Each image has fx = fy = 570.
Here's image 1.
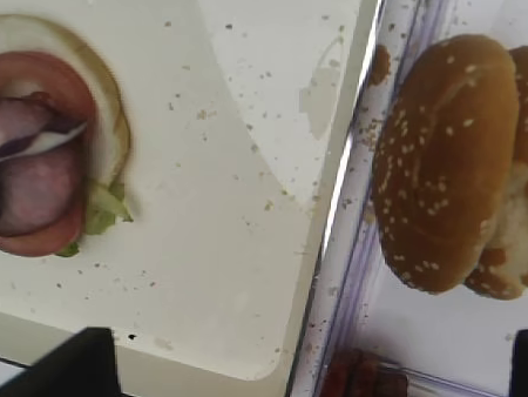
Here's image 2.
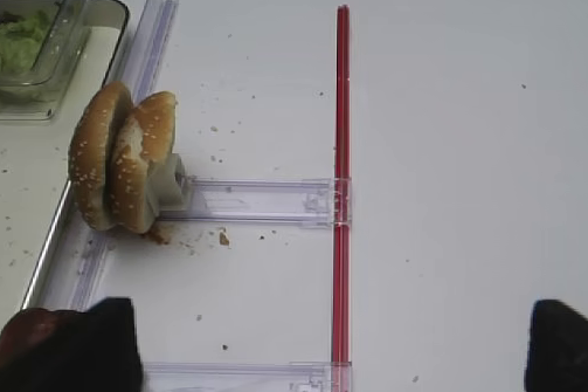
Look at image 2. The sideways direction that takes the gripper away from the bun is right.
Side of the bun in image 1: right.
